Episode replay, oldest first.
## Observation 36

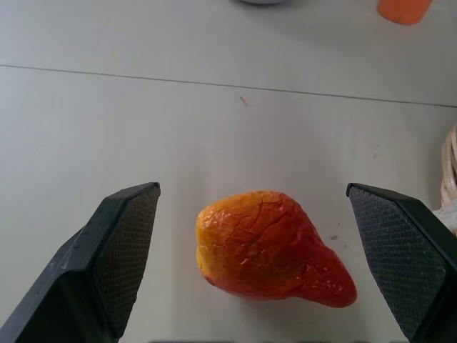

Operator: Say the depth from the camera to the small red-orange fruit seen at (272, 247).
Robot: It's 11.4 cm away.
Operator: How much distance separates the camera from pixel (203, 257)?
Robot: Close to 12.3 cm.
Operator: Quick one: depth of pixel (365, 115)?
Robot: I'd estimate 22.2 cm.
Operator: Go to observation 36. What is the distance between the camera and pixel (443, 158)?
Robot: Close to 19.0 cm.
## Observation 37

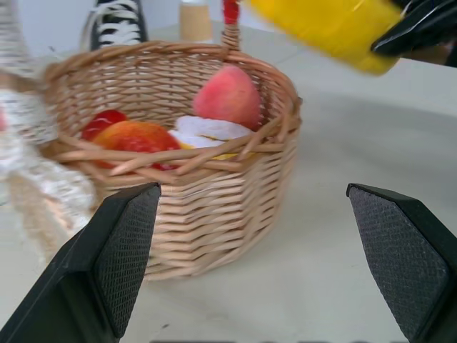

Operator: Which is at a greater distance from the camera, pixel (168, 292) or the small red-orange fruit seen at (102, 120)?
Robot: The small red-orange fruit seen at (102, 120).
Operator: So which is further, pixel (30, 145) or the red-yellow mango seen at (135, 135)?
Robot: The red-yellow mango seen at (135, 135), by depth.
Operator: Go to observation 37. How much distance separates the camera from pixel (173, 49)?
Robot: 27.1 cm.
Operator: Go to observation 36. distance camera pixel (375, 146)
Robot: Depth: 20.4 cm.
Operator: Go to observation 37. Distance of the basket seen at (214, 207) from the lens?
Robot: It's 16.5 cm away.
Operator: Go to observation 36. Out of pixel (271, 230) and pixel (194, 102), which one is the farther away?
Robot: Pixel (194, 102), I'd say.
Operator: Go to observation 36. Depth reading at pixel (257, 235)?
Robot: Pixel (257, 235) sits about 11.6 cm away.
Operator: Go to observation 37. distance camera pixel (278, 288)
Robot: About 18.6 cm from the camera.
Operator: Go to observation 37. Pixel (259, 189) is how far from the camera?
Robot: Approximately 18.2 cm.
